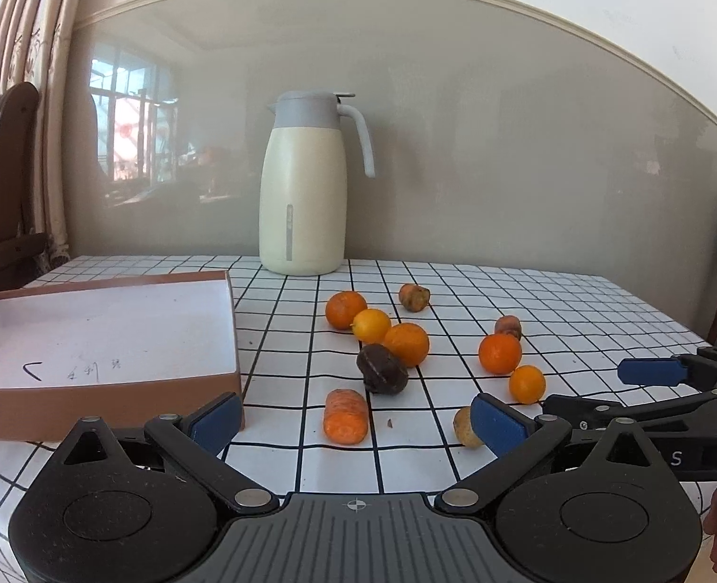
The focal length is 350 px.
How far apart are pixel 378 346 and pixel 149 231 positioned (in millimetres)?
570

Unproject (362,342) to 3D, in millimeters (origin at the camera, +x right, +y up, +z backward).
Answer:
(3, -47, -330)

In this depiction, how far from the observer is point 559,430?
0.080 metres

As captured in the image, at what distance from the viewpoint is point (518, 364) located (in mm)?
313

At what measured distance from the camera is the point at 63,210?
55.1 centimetres

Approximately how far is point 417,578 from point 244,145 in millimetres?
647

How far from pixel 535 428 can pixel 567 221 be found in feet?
2.310

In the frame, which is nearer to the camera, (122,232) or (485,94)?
(485,94)

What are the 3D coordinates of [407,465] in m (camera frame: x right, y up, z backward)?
(0.030, -0.104, -0.194)

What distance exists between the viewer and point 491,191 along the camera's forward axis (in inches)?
24.39

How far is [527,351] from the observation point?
1.106 ft

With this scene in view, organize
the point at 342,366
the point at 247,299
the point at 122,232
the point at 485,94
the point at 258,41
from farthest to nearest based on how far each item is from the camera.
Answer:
1. the point at 122,232
2. the point at 485,94
3. the point at 258,41
4. the point at 247,299
5. the point at 342,366

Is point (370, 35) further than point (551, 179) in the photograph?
No

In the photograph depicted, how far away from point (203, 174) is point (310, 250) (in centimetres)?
28.0

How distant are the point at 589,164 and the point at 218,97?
74.9 cm

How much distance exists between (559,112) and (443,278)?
442 mm

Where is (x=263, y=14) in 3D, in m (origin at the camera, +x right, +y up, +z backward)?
(-0.172, 0.511, -0.484)

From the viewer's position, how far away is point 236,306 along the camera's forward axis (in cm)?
40.0

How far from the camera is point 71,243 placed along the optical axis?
1.941ft

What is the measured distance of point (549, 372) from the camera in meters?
0.300

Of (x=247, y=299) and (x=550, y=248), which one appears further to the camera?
(x=550, y=248)

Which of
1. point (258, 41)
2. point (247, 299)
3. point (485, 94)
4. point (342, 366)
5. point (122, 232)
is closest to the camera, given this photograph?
point (342, 366)

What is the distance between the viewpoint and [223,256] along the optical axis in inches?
23.23
